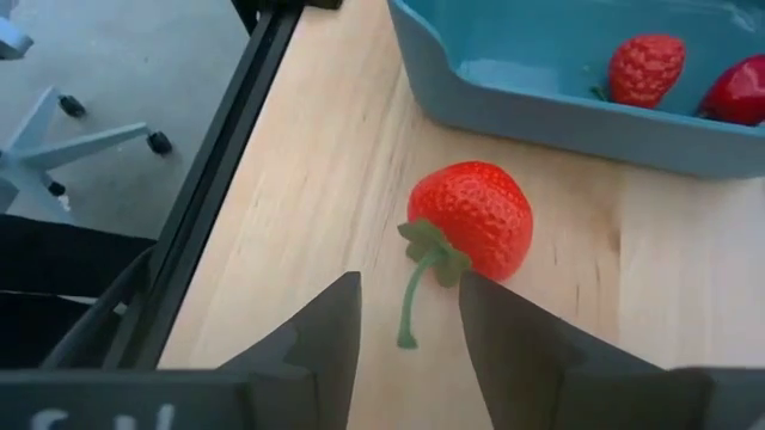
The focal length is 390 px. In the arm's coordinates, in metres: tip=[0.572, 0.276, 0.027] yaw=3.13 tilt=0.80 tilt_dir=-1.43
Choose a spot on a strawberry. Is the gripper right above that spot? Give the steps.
Strawberry: pixel (470, 223)
Where the gripper would land: (422, 305)
Gap right in the picture ~ 0.016 m
Gap up in the picture ~ 0.016 m
Picture right, in the arm's axes = (cos(yaw), sin(yaw)) = (cos(3.13), sin(3.13)) = (-1.000, 0.012)
Picture up, in the arm's axes = (-sin(yaw), cos(yaw)) = (-0.012, -1.000)
Move = gap right * picture right + gap up * picture up = 0.016 * (-1.000, 0.012) + 0.016 * (-0.012, -1.000) = (-0.016, -0.016) m
Target = tip + move = (0.572, 0.276) + (-0.016, -0.016) = (0.556, 0.260) m
Distance to move = sqrt((-0.016)**2 + (-0.016)**2) = 0.023 m
Lined up (within 0.02 m)? 0.023 >= 0.02, so no
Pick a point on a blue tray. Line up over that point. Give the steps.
Blue tray: pixel (525, 72)
Where the gripper would land: (422, 305)
Gap right in the picture ~ 0.048 m
Gap up in the picture ~ 0.098 m
Picture right, in the arm's axes = (cos(yaw), sin(yaw)) = (cos(3.13), sin(3.13)) = (-1.000, 0.012)
Picture up, in the arm's axes = (-sin(yaw), cos(yaw)) = (-0.012, -1.000)
Move = gap right * picture right + gap up * picture up = 0.048 * (-1.000, 0.012) + 0.098 * (-0.012, -1.000) = (-0.049, -0.097) m
Target = tip + move = (0.572, 0.276) + (-0.049, -0.097) = (0.523, 0.179) m
Distance to move = sqrt((-0.049)**2 + (-0.097)**2) = 0.109 m
Lined up before moving (within 0.02 m)? 0.109 >= 0.02, so no
